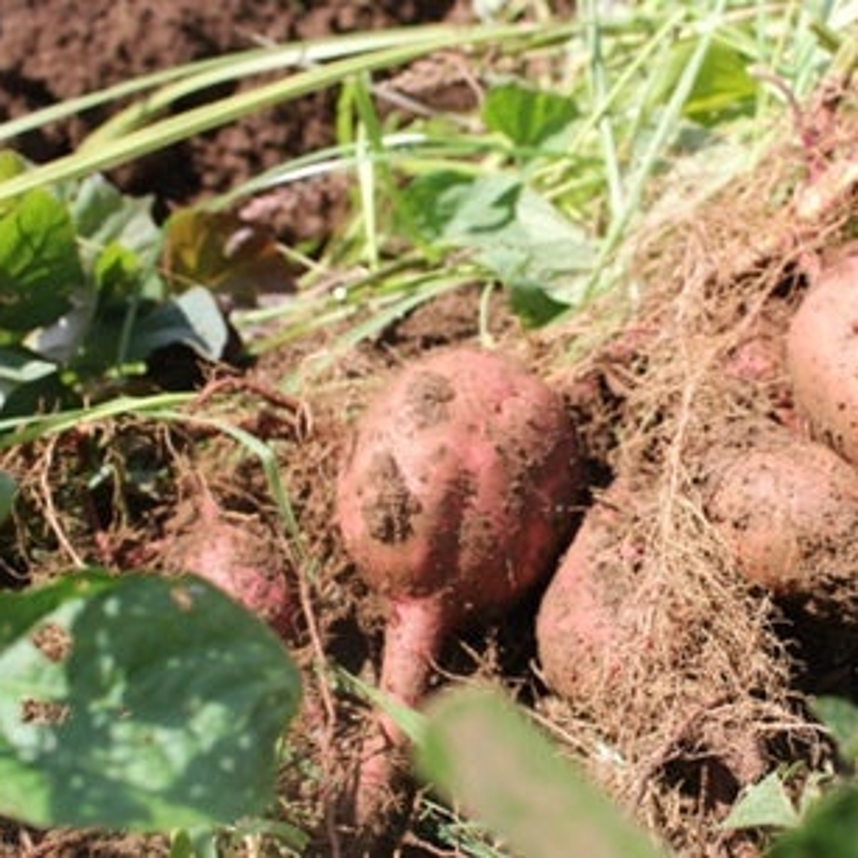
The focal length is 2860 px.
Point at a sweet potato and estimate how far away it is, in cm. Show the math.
Pixel: (454, 504)
Endpoints: (364, 789), (498, 359)
Span in the image = √((498 − 364)² + (789 − 359)²) = 450 px
Actual span ≈ 18.9 cm
Distance = focal length × actual span ÷ span in the image = 2860 × 18.9 ÷ 450 = 120.1 cm
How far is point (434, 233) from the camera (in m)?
1.369
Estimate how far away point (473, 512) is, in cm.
119.3
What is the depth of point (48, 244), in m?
1.281
